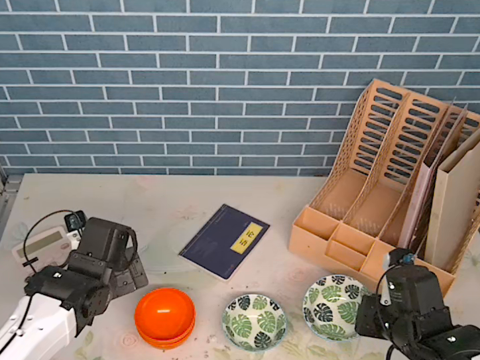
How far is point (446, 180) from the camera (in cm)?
83.6
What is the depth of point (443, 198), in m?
0.862
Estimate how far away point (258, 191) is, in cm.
122.0
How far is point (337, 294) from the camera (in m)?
0.907
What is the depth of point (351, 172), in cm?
125.2
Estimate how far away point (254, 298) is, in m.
0.959
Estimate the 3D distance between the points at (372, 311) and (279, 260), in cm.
33.8
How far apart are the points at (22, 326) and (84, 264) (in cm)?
13.5
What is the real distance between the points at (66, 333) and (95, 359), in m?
0.403
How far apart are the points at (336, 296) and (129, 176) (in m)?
0.605
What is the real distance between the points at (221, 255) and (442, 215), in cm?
45.2
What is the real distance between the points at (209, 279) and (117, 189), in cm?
35.5
